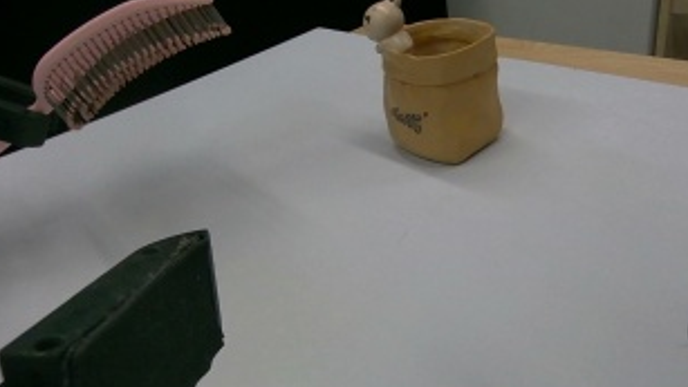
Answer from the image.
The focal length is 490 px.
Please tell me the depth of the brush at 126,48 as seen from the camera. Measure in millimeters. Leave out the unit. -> 280
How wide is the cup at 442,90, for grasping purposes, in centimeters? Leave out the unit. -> 7.5
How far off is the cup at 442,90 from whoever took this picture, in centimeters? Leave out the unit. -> 29.9
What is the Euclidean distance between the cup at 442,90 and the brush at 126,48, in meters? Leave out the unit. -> 0.186
